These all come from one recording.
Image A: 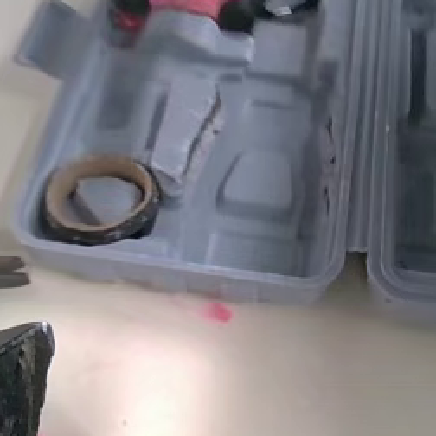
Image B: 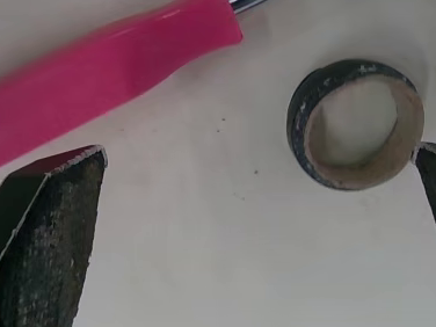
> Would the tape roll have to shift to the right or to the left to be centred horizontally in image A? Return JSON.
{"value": "right"}
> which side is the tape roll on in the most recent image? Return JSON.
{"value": "right"}
